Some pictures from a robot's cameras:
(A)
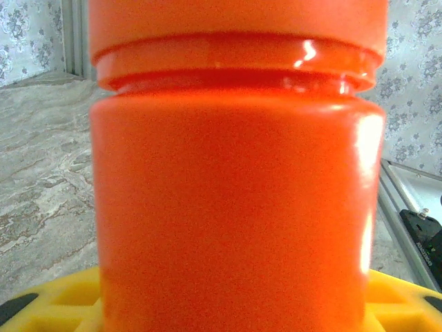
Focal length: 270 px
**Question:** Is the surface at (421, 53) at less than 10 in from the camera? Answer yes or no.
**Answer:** no

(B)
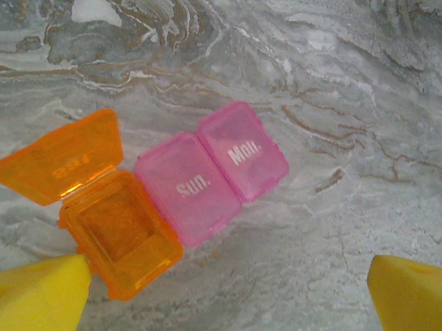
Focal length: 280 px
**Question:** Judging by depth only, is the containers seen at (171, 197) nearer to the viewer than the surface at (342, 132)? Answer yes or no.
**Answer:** yes

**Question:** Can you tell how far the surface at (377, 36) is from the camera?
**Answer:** 7.9 in

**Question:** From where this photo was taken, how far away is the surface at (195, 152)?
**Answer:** 4.4 in

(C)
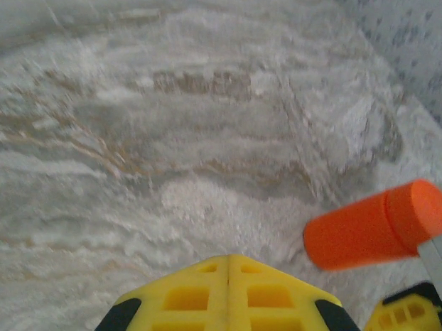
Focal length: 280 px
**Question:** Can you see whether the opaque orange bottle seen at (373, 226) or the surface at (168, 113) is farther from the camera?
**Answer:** the surface at (168, 113)

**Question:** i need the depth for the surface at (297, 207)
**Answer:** 11.0 in

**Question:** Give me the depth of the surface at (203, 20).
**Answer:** 13.5 in

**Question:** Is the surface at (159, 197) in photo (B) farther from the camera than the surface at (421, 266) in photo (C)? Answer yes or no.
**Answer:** no

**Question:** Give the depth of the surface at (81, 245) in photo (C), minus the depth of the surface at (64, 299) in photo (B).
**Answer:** 4.2 in

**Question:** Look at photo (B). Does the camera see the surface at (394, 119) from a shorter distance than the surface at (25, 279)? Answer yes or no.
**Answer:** no

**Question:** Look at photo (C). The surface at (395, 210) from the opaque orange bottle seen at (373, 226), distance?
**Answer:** 0.8 in

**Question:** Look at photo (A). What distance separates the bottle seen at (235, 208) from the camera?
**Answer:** 1.8 in

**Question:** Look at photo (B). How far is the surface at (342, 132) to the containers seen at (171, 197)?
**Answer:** 4.6 in

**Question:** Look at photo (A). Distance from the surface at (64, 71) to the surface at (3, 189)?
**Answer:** 17.1 in

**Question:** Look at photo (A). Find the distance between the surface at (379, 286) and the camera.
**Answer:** 2.7 in

